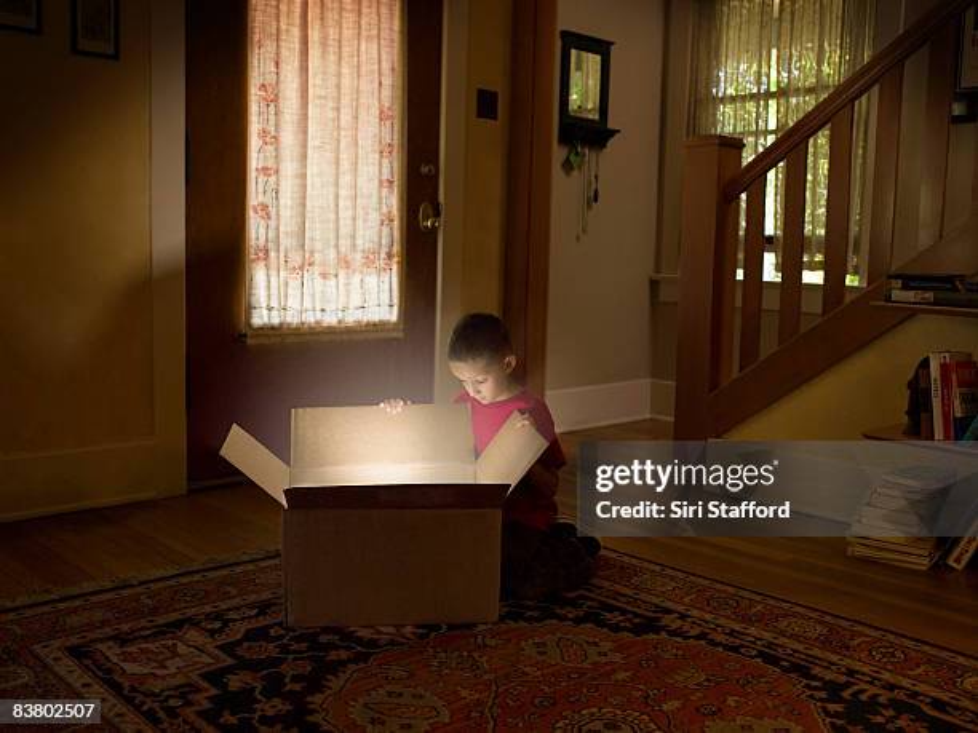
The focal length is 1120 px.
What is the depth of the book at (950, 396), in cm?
301.6
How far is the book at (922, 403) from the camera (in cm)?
305.7
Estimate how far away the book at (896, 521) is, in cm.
303.5
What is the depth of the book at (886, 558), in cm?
301.4
